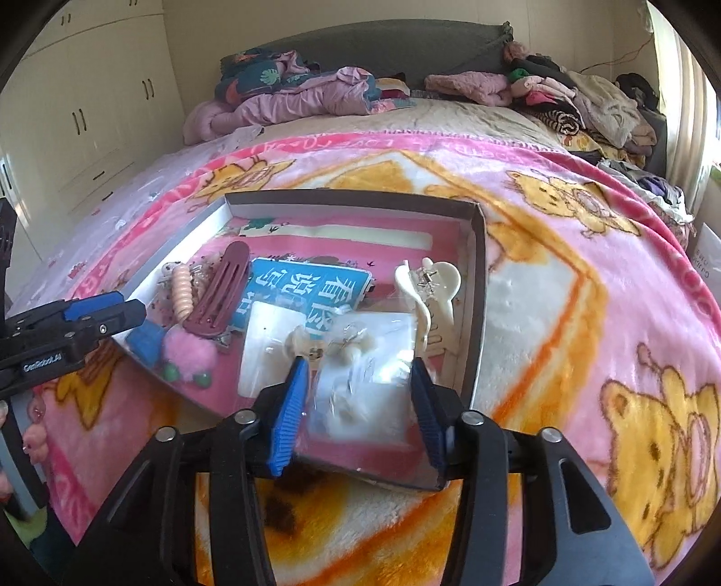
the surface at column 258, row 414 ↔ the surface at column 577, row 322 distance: 217 millimetres
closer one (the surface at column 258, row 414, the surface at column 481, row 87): the surface at column 258, row 414
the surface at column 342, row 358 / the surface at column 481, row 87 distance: 1547 millimetres
